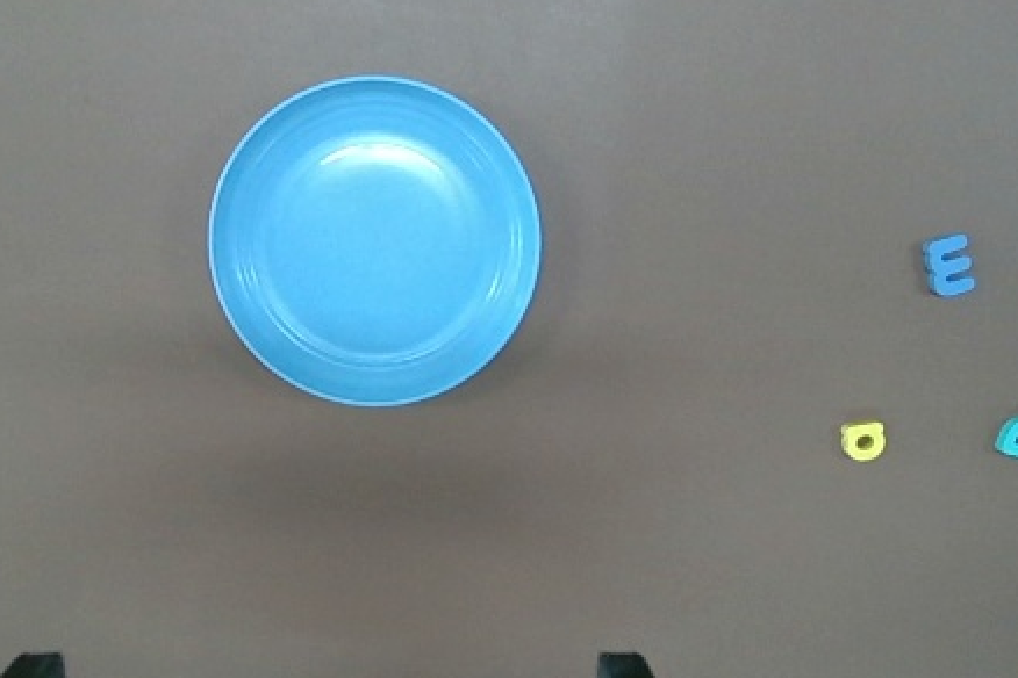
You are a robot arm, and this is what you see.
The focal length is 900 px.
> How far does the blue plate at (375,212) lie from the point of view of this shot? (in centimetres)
Its depth is about 55 cm.
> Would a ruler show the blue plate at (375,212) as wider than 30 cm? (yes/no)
No.
